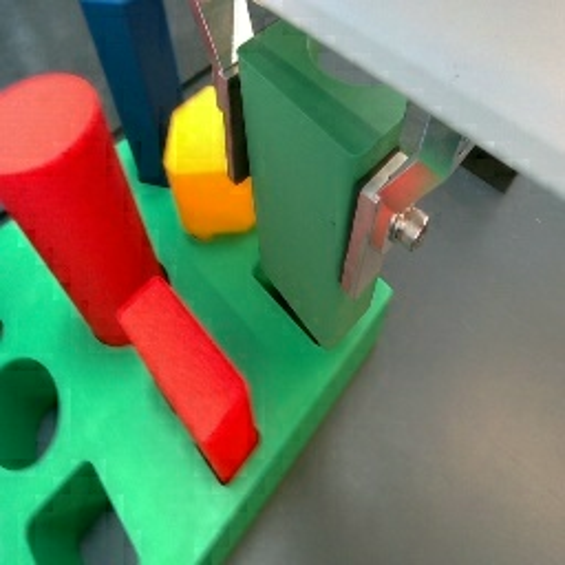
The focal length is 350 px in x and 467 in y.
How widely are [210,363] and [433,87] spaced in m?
0.11

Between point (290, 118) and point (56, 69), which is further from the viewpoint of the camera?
point (56, 69)

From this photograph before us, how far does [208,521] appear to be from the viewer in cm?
16.3

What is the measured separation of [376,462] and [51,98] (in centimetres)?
22.8

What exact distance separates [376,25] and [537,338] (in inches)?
10.37

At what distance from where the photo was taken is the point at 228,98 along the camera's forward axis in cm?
14.1

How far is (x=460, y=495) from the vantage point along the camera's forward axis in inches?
8.27

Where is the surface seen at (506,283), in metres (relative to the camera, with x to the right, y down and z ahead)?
(0.186, -0.001, 0.276)

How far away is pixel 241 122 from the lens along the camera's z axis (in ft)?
0.49

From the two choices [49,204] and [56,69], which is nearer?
[49,204]

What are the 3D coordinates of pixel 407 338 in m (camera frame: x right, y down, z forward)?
(0.098, 0.030, 0.258)

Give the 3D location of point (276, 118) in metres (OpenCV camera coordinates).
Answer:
(0.000, -0.046, 0.127)

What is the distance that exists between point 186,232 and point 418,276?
18.5 cm

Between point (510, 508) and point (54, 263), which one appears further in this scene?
point (510, 508)

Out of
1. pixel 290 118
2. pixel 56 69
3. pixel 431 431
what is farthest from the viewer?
pixel 56 69

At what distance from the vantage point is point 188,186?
204 mm

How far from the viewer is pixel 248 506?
0.594ft

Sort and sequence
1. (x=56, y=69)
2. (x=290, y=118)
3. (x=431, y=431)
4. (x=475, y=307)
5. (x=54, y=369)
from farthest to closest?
(x=56, y=69), (x=475, y=307), (x=431, y=431), (x=54, y=369), (x=290, y=118)

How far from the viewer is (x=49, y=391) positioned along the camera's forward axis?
0.23m

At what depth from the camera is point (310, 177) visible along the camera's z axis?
12.7 cm

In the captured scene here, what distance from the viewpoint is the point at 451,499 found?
0.21 metres

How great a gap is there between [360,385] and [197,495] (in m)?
0.13

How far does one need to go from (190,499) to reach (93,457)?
0.181ft
